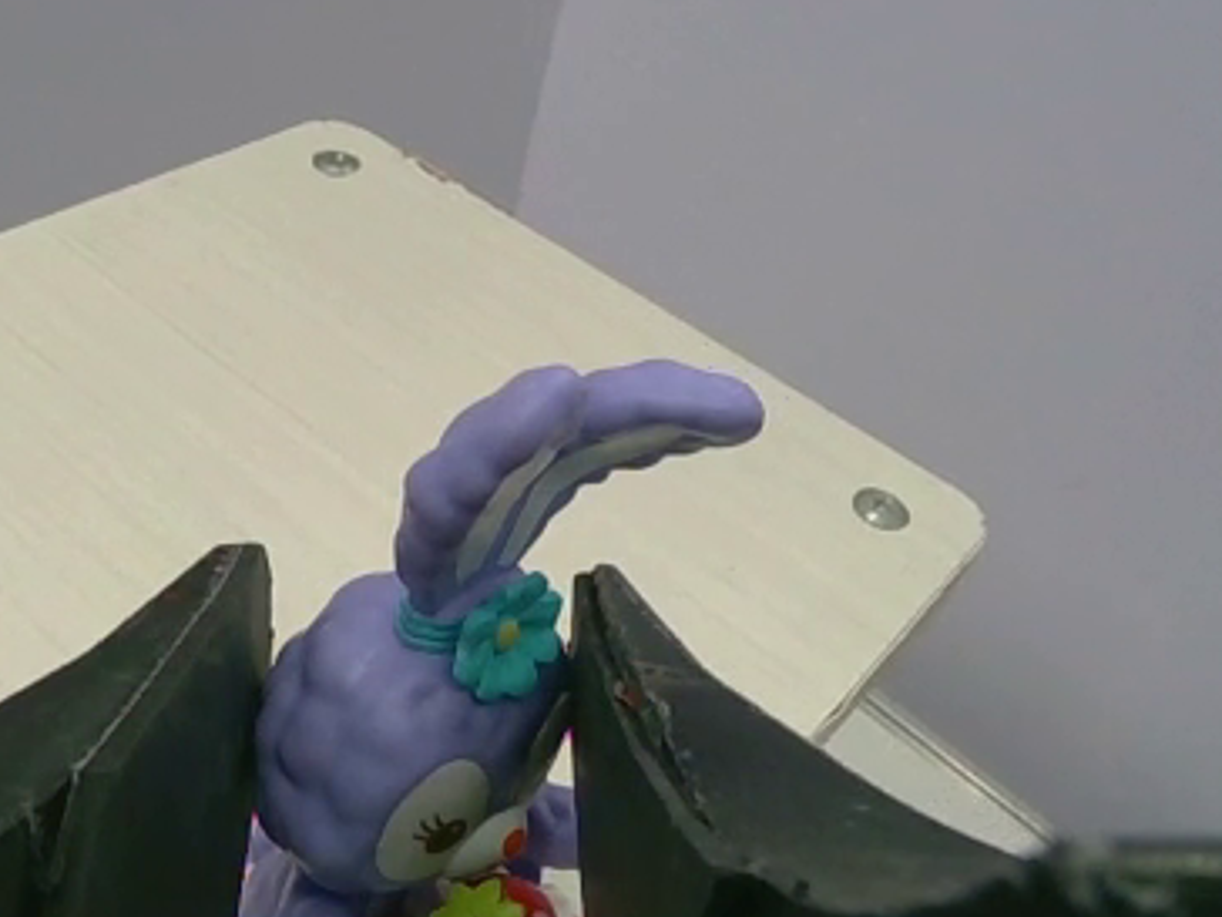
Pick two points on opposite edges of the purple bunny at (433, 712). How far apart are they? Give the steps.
Physical span ≈ 2.9 cm
Endpoints: (285, 649), (551, 762)
Apparent span = sqrt((551 - 285)^2 + (762 - 649)^2) = 289 px
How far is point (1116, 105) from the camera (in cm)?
56.1
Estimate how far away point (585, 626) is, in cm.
12.0
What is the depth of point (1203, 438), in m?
0.584
